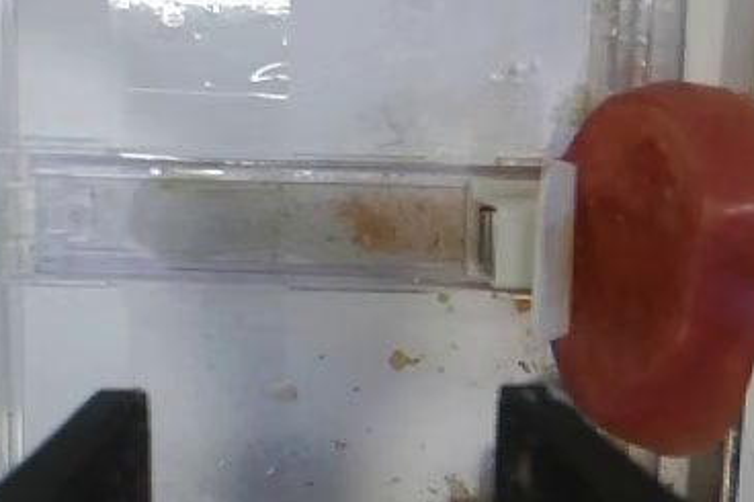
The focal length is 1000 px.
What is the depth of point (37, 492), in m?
0.091
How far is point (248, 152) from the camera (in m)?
0.274
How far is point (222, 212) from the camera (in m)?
0.276
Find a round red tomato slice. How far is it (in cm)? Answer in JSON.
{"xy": [679, 224], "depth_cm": 20.6}
